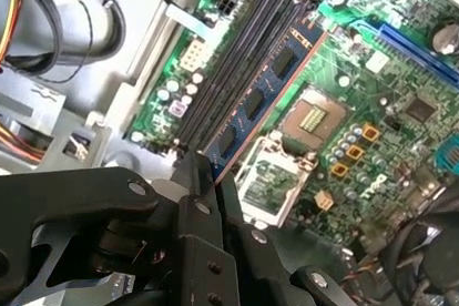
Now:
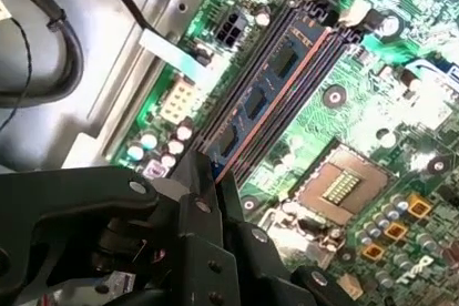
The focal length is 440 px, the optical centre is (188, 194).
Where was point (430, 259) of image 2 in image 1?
[384, 177]
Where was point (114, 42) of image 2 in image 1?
[148, 14]
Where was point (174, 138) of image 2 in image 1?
[190, 82]
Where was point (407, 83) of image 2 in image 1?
[353, 38]
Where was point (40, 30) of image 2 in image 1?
[97, 8]
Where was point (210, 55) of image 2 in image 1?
[214, 22]
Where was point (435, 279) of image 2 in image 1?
[390, 194]
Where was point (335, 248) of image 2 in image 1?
[311, 168]
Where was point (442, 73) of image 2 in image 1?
[376, 30]
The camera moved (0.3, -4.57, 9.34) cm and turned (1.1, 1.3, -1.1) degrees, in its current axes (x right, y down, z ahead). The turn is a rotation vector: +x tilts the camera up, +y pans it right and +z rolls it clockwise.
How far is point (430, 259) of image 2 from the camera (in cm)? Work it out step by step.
Match in image 1: (384, 177)
Lens distortion: small
Without the rotation = (384, 177) rotated by (-1.1, -1.3, 1.1) degrees = (372, 189)
Shift in y = 189 - 259 = -70 px
Pixels from centre = 189 - 194 = -5 px
Depth = (focal length · move down - pixels from centre · move ahead) / shift = (440 · (-4.57) - (-5) · 9.34) / (-70) = (-2010.8 - (-46.7)) / (-70) = -1964.1 / (-70) = 28.1 cm
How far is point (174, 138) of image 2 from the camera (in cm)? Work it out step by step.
Match in image 1: (190, 82)
Lens distortion: small
Without the rotation = (190, 82) rotated by (-1.1, -1.3, 1.1) degrees = (182, 91)
Shift in y = 91 - 138 = -47 px
Pixels from centre = 91 - 194 = -103 px
Depth = (focal length · move down - pixels from centre · move ahead) / shift = (440 · (-4.57) - (-103) · 9.34) / (-47) = (-2010.8 - (-962.02)) / (-47) = -1048.78 / (-47) = 22.3 cm
